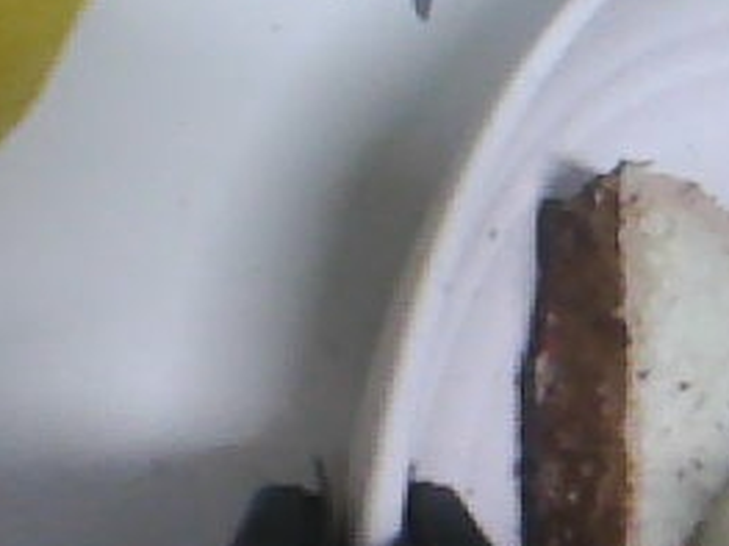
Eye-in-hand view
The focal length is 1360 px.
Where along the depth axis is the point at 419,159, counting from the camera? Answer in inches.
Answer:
It's 6.5 inches away.
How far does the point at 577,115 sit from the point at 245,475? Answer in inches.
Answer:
Close to 2.5 inches.
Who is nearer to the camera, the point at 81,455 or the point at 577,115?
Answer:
Closer: the point at 81,455
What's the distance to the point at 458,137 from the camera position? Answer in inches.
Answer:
Close to 6.7 inches.
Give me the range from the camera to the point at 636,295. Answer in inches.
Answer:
I'd estimate 6.0 inches.
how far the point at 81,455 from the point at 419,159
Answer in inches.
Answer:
About 2.3 inches.
